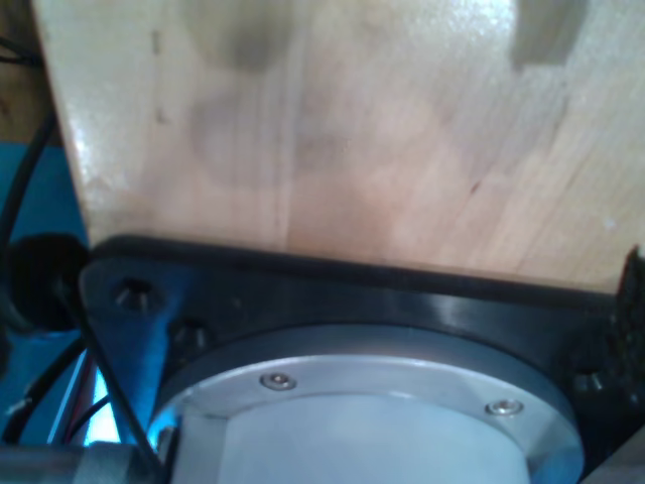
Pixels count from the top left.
Not the pixel distance, the real one: how far is the spot at pixel column 104, row 228 from the wooden board @ column 333, row 132? Answer: ~5.6 centimeters
Can you measure the spot at pixel column 511, row 170 to the spot at pixel column 493, row 342? Answer: ~4.7 centimeters
Please report the distance between the lens and the wooden board @ column 333, row 132. Answer: ~10.9 centimeters
Between the spot at pixel column 511, row 170 and the spot at pixel column 493, row 342, which is at greater depth? Answer: the spot at pixel column 493, row 342
